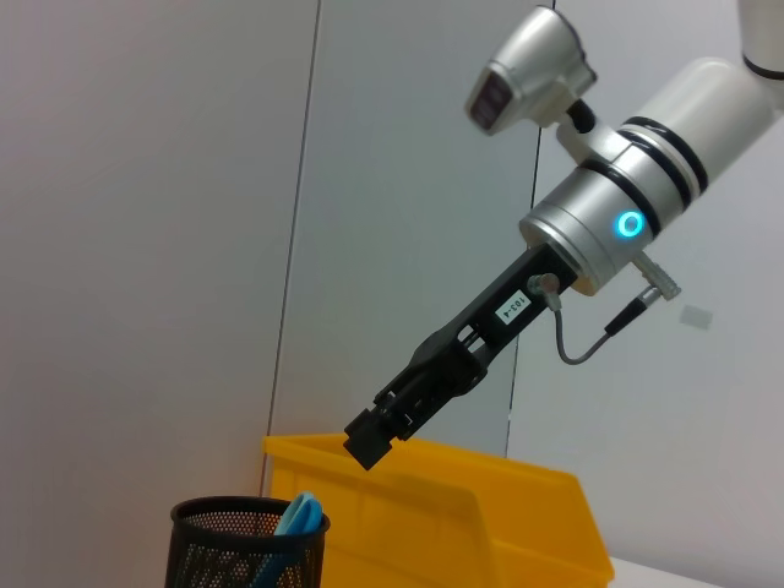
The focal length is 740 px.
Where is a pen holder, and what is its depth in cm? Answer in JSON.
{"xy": [224, 545], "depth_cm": 34.8}
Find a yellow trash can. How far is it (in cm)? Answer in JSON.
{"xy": [442, 515], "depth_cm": 45.3}
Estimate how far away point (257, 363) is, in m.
0.57
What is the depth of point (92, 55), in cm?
45.1
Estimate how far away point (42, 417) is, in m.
0.44
